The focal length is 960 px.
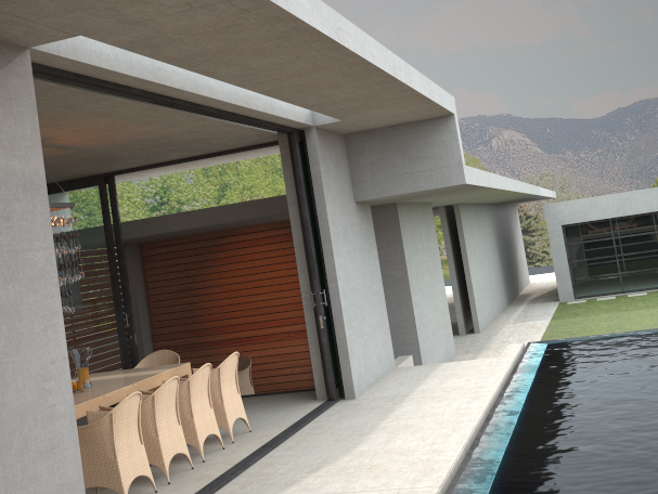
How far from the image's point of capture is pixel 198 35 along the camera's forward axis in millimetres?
6016

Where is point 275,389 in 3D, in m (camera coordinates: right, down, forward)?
(-0.91, 2.40, 16.52)

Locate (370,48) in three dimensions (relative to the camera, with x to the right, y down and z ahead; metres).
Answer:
(0.35, -1.67, 7.96)

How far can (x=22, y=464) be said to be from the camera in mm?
5107

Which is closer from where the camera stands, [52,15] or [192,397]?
[52,15]

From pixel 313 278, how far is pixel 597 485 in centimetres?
533

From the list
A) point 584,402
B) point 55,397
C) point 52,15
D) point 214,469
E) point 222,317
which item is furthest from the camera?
point 222,317

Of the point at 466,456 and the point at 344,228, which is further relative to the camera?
the point at 344,228

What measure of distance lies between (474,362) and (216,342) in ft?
17.6

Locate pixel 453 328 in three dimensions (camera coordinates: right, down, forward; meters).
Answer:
(3.07, 1.99, 24.15)

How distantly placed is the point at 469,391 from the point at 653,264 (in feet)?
58.3

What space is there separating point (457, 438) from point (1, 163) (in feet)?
16.2

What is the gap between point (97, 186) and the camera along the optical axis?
13178mm

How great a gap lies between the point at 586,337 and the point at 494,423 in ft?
17.9

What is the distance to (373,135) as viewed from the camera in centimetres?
1275

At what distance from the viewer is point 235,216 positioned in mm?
13327

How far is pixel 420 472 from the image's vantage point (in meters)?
7.57

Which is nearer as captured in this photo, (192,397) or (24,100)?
(24,100)

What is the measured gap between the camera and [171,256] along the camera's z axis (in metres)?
17.0

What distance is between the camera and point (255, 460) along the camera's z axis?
8.75 m

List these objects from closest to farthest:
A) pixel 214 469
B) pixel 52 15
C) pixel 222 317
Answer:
pixel 52 15 < pixel 214 469 < pixel 222 317

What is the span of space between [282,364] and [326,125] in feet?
19.8

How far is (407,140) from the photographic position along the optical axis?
41.4 ft
